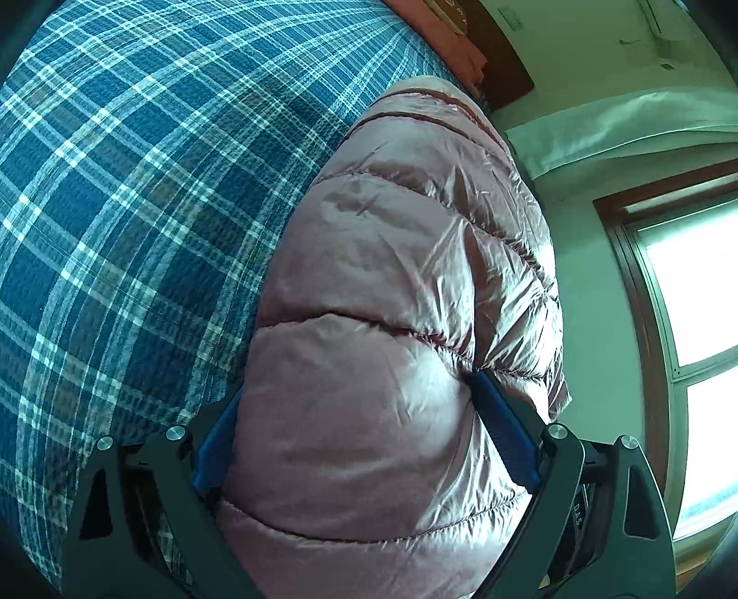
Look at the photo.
pixel (360, 507) vs pixel (201, 286) nearer: pixel (360, 507)
measured depth of pixel (570, 421): 0.540 meters
camera depth of pixel (599, 317): 0.596 meters
how much farther pixel (441, 246) is than pixel (383, 399): 0.021 meters
pixel (283, 90) camera distance: 0.152 meters
